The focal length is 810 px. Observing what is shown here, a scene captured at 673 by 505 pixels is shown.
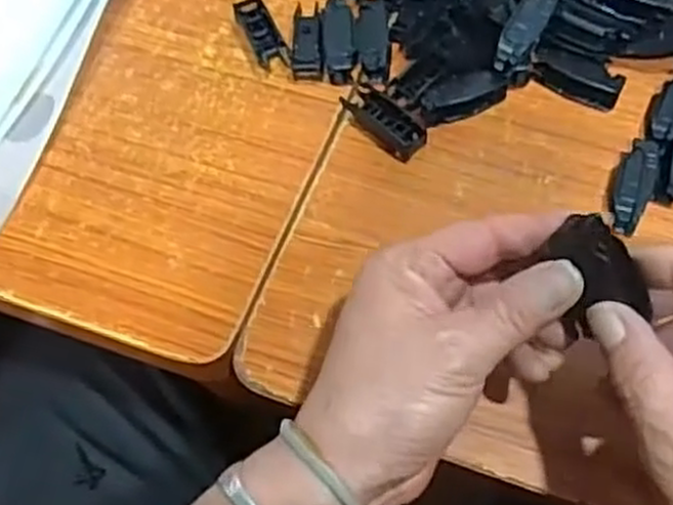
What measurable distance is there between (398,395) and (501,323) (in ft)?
0.154

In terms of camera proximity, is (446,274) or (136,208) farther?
(136,208)

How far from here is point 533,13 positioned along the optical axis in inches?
16.13

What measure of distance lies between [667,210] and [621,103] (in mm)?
67

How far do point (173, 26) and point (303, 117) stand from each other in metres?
0.101

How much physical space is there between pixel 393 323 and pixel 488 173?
14.6 cm

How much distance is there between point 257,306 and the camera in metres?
0.393

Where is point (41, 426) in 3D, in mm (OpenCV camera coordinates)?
(-179, 107, 511)

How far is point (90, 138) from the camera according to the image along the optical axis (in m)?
0.447

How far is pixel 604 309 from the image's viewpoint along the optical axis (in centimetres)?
29.0

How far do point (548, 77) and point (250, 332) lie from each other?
210 millimetres

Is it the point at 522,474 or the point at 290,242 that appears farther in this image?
the point at 290,242

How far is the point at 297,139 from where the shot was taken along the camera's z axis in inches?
17.04

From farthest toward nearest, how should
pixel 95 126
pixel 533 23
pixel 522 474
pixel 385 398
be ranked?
pixel 95 126 > pixel 533 23 > pixel 522 474 > pixel 385 398

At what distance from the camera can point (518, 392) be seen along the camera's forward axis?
366mm

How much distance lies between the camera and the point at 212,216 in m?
0.418

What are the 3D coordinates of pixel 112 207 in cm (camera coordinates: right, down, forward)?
(-11.4, -2.3, 42.6)

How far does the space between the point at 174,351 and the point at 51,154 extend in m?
0.135

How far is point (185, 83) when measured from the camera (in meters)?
0.455

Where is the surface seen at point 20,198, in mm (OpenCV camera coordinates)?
(-161, -28, 431)

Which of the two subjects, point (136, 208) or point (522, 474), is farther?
point (136, 208)

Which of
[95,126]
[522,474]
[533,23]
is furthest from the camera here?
[95,126]

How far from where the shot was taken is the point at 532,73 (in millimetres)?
437
